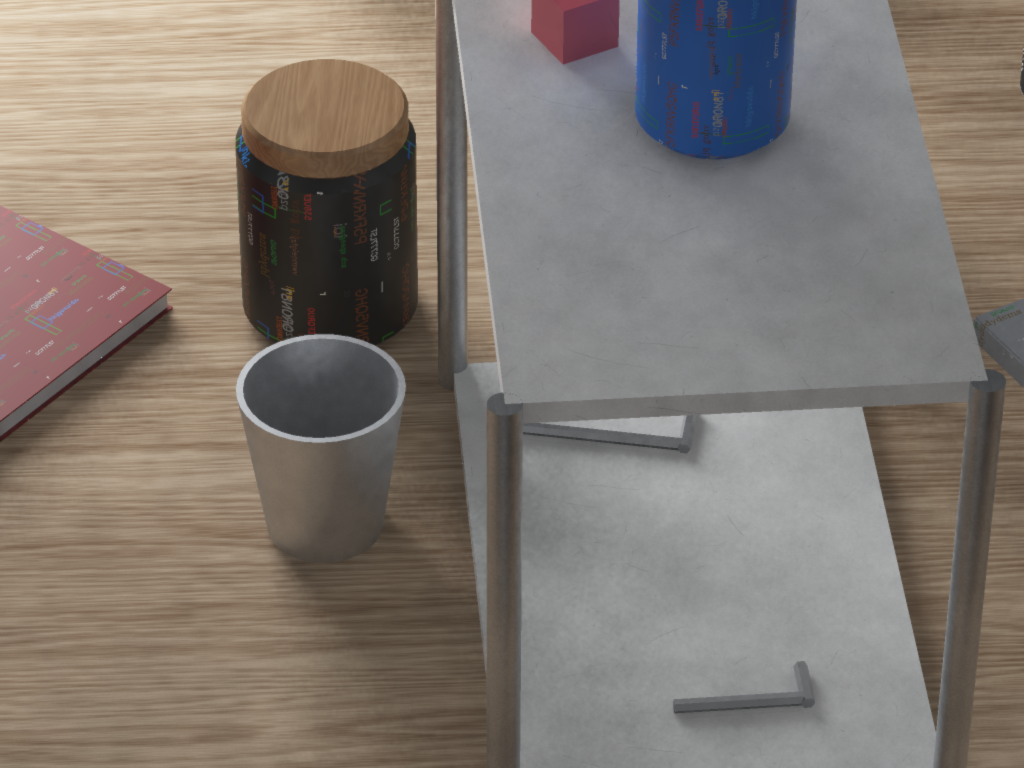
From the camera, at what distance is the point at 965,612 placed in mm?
1686

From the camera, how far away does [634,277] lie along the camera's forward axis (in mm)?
1667

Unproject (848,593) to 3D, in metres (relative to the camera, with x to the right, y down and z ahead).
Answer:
(0.147, 0.091, 1.848)

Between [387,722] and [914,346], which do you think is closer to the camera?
[914,346]

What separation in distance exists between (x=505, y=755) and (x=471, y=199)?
0.44 meters

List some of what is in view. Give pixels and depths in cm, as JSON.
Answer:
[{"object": "jar", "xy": [327, 203], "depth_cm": 192.5}]

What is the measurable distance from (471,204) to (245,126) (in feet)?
0.60

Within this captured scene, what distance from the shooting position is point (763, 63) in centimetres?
169.6

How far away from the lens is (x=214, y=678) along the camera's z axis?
182.0 cm

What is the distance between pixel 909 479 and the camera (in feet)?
6.31

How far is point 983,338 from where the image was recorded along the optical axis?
6.532 ft

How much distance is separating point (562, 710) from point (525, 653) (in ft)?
0.13

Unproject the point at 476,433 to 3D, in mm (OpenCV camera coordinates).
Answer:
(-16, 23, 1930)

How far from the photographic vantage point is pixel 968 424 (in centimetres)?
162.9

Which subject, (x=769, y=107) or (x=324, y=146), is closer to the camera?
(x=769, y=107)

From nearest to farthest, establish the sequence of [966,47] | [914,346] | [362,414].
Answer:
[914,346]
[362,414]
[966,47]

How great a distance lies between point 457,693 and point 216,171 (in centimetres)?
39.2

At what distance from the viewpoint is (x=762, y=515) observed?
6.193ft
